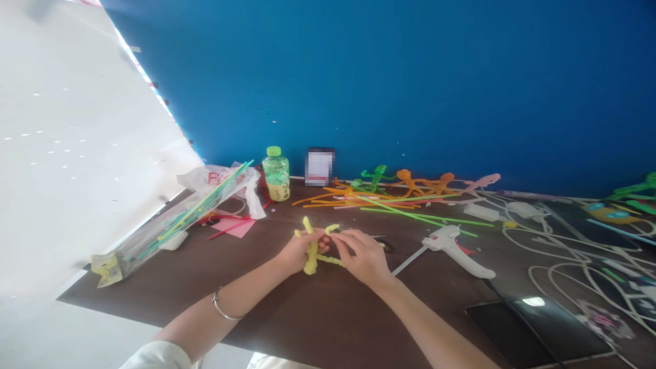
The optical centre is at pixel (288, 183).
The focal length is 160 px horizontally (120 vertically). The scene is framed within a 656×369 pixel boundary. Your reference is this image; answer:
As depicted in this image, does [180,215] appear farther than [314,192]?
No

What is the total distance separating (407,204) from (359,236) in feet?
0.896

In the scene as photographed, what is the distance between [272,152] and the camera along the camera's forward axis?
0.347m

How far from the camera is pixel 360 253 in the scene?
0.252m

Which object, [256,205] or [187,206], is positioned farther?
[187,206]

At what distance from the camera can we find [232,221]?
16.52 inches

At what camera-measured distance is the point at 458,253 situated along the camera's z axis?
12.76 inches

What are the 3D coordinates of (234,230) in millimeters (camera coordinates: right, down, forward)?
(-131, 151, 399)

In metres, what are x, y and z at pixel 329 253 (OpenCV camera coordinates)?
(0.080, 0.182, 0.320)

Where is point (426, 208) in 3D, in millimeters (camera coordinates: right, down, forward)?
(371, 88, 439)

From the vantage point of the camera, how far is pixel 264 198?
490mm

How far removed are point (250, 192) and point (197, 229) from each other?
186mm

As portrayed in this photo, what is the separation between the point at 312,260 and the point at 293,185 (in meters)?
0.290

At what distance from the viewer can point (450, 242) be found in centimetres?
34.1

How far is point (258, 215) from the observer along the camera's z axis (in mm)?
394

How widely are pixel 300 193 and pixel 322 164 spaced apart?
13.4 cm

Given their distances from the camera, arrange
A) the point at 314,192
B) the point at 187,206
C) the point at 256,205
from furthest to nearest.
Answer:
the point at 314,192
the point at 187,206
the point at 256,205

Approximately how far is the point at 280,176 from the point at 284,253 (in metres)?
0.213

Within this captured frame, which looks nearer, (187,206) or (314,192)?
(187,206)

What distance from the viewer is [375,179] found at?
0.488 metres

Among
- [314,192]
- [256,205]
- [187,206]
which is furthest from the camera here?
[314,192]

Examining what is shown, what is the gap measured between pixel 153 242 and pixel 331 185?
492 millimetres

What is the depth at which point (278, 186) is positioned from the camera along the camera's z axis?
421 millimetres
